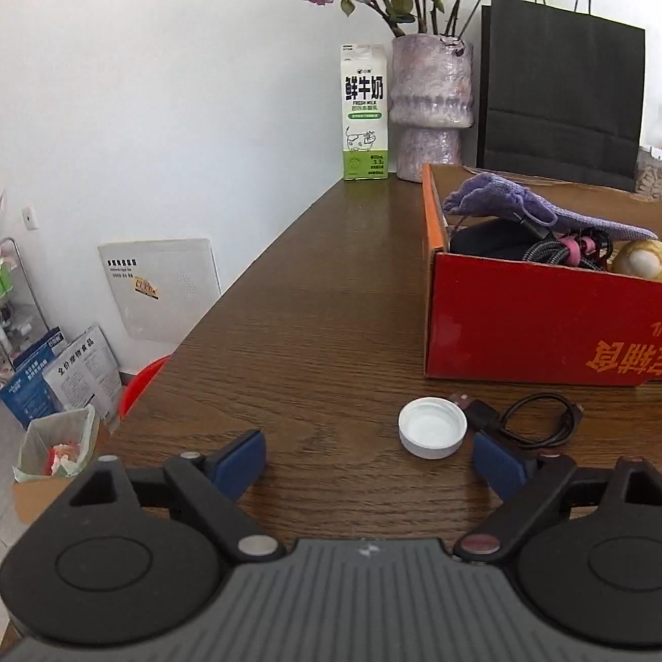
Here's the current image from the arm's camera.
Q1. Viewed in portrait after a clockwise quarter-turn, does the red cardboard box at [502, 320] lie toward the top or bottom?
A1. bottom

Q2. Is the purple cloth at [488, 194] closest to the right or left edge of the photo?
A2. right

